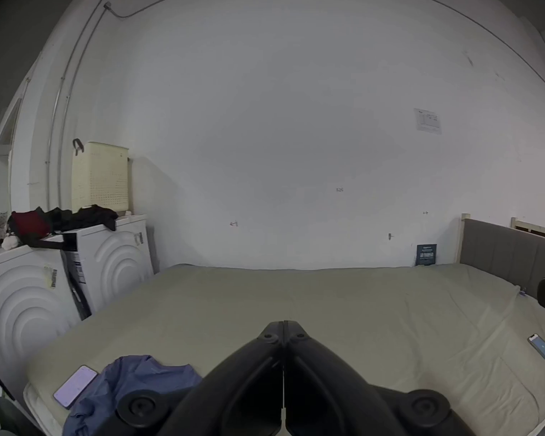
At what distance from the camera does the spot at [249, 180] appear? 121.0 centimeters
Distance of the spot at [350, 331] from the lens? 54.7 centimeters
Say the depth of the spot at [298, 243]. 121.2 centimeters
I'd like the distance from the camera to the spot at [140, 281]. 106.2 centimeters
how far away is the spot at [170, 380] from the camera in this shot 35.3 centimeters
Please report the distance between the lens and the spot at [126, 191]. 122.2 centimeters
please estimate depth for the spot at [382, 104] 106.5 centimeters
